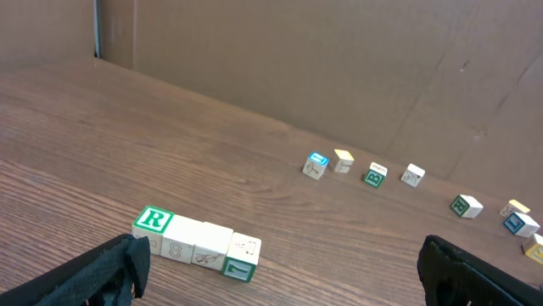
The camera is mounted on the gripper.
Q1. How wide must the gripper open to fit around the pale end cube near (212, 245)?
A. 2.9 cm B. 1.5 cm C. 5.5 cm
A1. A. 2.9 cm

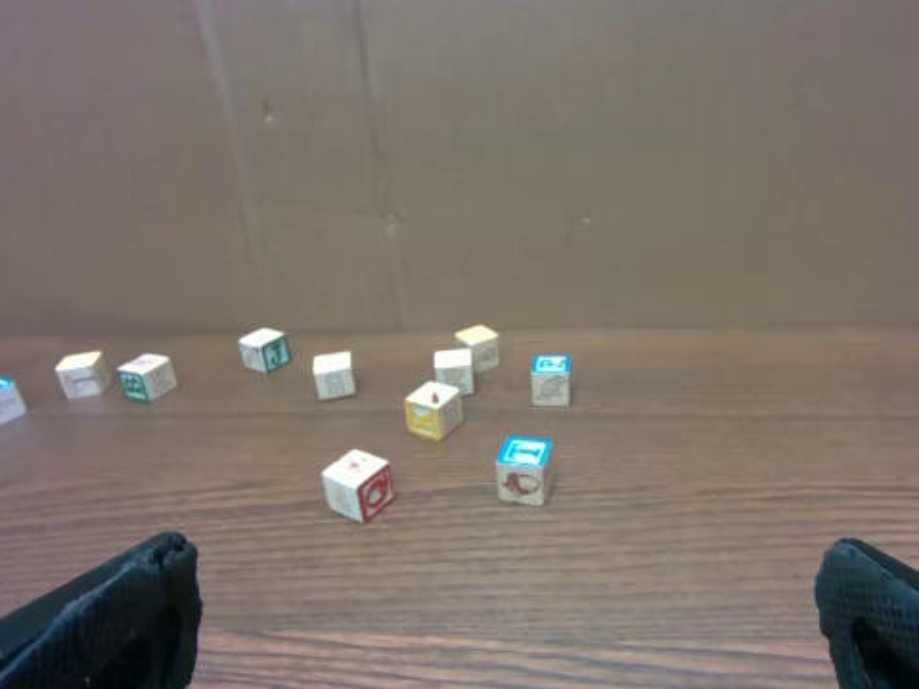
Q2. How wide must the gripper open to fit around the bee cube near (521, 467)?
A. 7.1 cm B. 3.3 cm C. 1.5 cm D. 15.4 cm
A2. B. 3.3 cm

